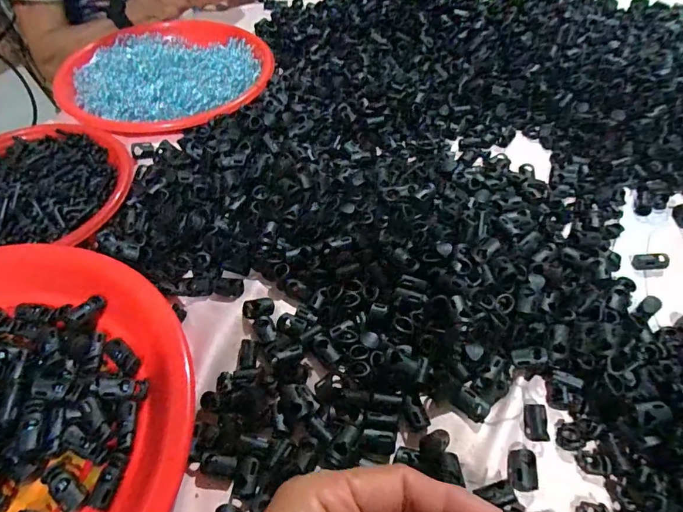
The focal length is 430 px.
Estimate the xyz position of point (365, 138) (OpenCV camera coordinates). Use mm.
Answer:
(21, -109, 404)

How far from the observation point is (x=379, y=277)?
300mm

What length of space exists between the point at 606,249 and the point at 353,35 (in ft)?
1.058

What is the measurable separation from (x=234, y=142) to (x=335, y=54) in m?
0.185

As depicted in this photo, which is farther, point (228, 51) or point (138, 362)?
point (228, 51)

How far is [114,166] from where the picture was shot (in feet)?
1.163

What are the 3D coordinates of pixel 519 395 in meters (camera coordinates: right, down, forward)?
(0.104, 0.083, 0.267)

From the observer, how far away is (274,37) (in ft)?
1.684

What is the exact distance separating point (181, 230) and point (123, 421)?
0.135 meters

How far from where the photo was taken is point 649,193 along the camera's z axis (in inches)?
14.95

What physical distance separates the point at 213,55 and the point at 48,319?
0.327m

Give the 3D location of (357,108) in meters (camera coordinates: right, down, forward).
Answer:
(0.014, -0.138, 0.408)

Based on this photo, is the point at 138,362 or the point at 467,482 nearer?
the point at 467,482

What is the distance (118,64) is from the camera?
0.446m

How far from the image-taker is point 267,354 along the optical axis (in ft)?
0.898

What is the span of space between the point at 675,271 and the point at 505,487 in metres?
0.221

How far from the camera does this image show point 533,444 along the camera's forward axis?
25.8 centimetres

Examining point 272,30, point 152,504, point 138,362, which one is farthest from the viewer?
point 272,30

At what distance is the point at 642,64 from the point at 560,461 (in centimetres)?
37.9

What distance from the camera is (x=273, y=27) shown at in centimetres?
52.7

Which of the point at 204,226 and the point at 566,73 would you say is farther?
the point at 566,73

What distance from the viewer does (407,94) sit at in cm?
41.1

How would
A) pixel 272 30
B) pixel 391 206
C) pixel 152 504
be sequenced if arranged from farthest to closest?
pixel 272 30, pixel 391 206, pixel 152 504
